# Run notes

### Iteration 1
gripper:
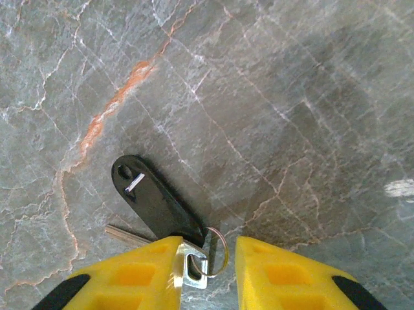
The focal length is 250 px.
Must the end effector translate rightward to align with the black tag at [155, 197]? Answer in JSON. {"result": false}
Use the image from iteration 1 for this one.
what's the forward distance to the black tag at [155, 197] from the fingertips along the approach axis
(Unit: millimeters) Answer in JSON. {"result_mm": 13}
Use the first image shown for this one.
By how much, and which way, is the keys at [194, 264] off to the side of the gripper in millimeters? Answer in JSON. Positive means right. {"right_mm": -6}

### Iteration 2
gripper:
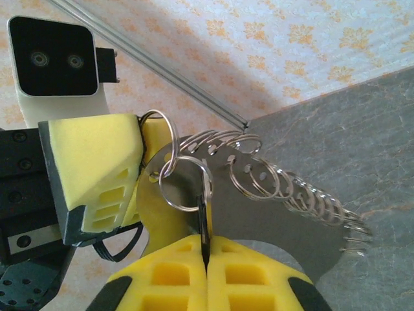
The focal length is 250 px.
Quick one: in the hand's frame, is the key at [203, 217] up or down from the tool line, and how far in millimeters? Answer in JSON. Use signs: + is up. {"up_mm": 18}

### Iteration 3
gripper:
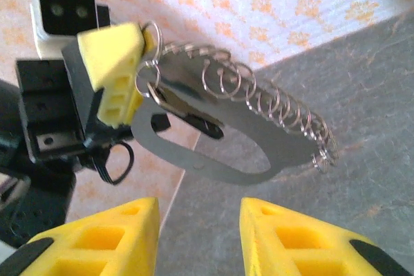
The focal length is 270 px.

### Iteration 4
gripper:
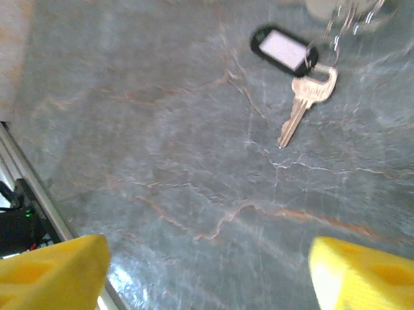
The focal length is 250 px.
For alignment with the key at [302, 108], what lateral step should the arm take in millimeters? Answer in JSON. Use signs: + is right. {"right_mm": 55}
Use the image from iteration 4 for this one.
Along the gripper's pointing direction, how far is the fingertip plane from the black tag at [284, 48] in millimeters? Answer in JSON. {"result_mm": 102}
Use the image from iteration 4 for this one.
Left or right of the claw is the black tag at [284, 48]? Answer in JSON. {"result": "right"}
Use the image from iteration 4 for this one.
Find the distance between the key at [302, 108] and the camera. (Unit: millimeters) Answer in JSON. {"result_mm": 151}
